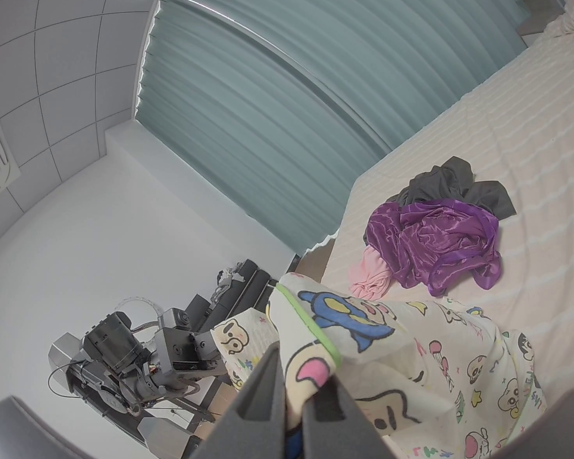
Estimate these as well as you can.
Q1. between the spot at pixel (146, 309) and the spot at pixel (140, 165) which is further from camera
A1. the spot at pixel (140, 165)

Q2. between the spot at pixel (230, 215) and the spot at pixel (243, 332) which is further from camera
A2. the spot at pixel (230, 215)

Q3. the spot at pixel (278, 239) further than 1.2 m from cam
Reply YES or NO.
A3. YES

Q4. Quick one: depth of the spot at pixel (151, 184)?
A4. approx. 2.01 m

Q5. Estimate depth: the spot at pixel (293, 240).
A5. approx. 2.43 m

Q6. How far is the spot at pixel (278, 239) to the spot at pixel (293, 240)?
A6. approx. 0.20 m

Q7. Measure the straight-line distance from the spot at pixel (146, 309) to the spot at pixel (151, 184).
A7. approx. 1.35 m

